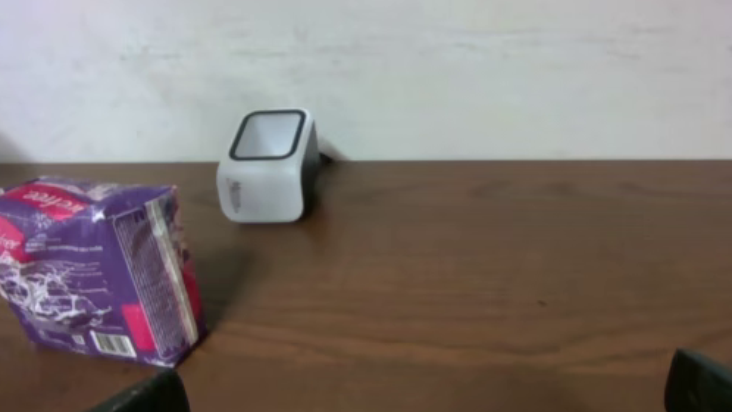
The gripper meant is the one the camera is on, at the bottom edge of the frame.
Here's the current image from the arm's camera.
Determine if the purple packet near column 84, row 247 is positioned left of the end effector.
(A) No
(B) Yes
B
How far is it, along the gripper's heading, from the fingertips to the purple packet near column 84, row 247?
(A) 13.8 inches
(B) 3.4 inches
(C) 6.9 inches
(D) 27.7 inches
C
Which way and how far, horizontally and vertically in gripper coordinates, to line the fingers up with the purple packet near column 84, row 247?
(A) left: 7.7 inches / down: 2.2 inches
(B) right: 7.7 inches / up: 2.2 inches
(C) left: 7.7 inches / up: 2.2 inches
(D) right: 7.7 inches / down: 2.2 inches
A
